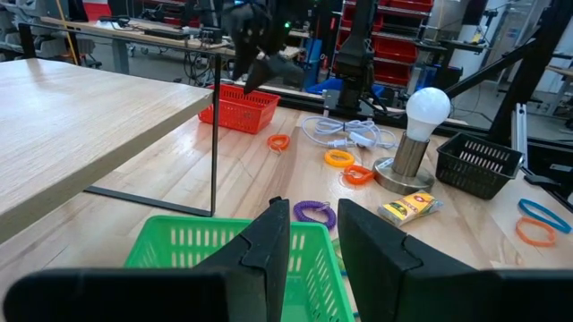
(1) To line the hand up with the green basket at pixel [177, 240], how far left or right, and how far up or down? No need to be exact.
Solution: left 11 cm, down 9 cm
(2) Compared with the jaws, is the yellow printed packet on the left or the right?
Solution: right
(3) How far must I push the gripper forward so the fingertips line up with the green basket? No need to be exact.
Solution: 12 cm
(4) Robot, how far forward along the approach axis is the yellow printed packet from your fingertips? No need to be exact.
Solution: 25 cm
